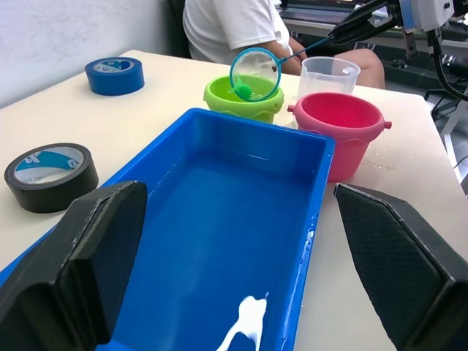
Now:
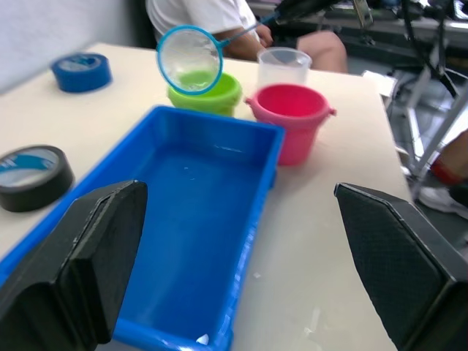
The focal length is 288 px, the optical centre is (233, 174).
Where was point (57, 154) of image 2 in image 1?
[83, 153]
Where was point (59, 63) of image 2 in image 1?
[93, 66]
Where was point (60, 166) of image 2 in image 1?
[84, 166]
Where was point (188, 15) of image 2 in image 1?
[222, 28]
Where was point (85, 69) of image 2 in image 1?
[118, 71]
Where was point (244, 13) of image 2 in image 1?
[278, 28]
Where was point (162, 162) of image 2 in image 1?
[194, 169]
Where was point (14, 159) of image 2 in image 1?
[37, 155]
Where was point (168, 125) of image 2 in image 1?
[203, 129]
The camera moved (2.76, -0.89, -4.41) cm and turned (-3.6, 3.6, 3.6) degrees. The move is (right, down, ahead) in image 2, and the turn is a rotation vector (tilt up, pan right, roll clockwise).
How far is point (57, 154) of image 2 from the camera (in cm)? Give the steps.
Match in image 1: (83, 153)
Lens distortion: small
With the camera's turn undone = (83, 153) rotated by (3.6, -3.6, -3.6) degrees = (57, 144)
Disparity in y = 144 - 154 = -10 px
Pixels from centre = 144 - 174 = -30 px
Depth = (focal length × move down - pixels from centre × move ahead) / disparity = (288 × (-0.89) - (-30) × (-4.41)) / (-10) = (-256.32 - 132.3) / (-10) = -388.62 / (-10) = 38.9 cm
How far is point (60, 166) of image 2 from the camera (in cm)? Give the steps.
Match in image 1: (84, 166)
Lens distortion: small
With the camera's turn undone = (84, 166) rotated by (3.6, -3.6, -3.6) degrees = (59, 158)
Disparity in y = 158 - 166 = -8 px, too small to triangulate
Estimated depth ≈ 36.7 cm
